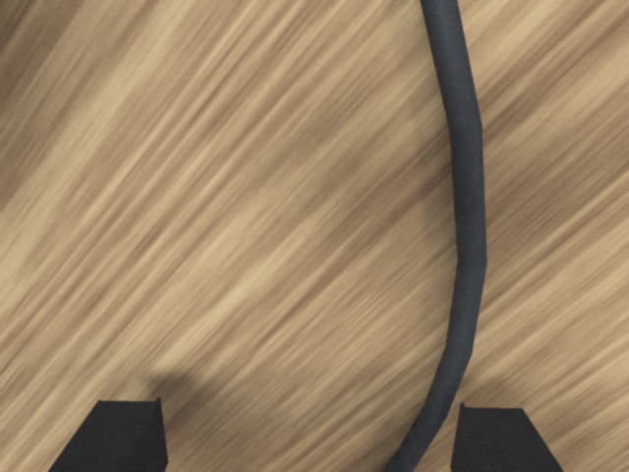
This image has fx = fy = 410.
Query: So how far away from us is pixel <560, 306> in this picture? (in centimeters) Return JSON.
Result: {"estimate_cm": 10.1}
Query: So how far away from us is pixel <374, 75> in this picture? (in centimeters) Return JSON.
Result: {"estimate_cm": 8.4}
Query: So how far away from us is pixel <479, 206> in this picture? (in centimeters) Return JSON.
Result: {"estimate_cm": 8.7}
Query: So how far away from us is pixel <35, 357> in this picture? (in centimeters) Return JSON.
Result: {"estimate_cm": 10.6}
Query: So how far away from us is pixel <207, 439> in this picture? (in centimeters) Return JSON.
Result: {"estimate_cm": 11.4}
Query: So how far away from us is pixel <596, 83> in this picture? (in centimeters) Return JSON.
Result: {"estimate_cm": 8.5}
